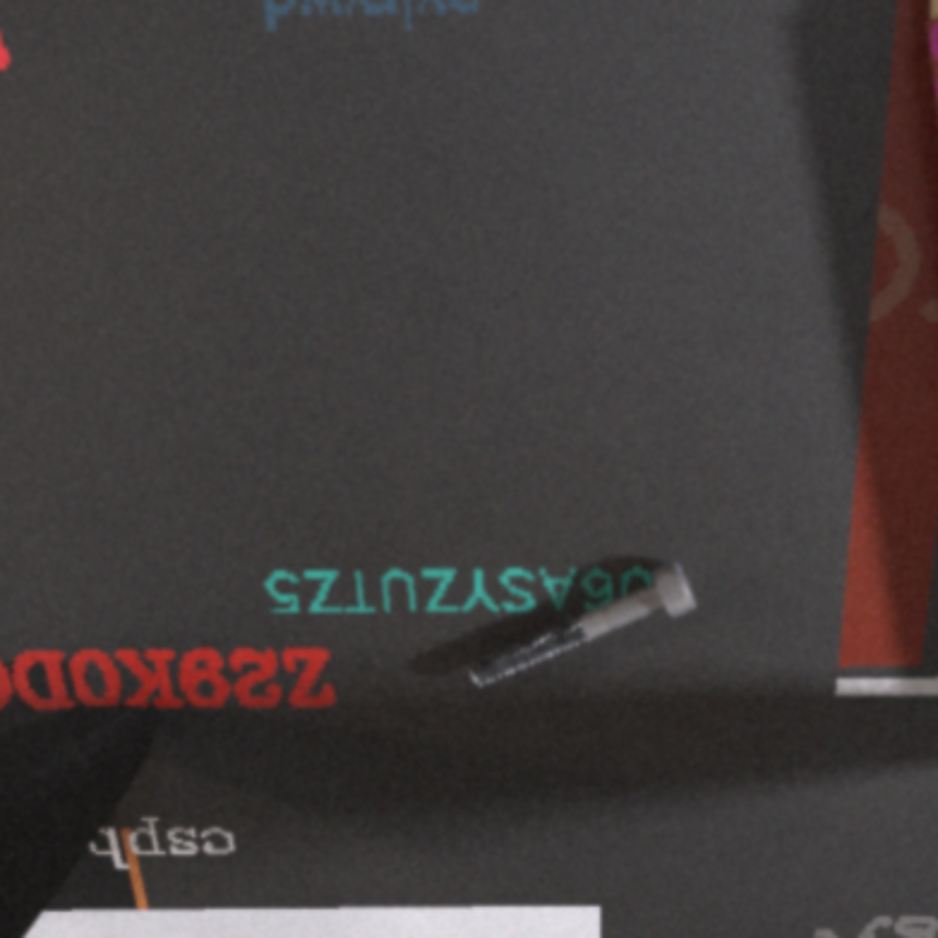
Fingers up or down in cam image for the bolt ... up
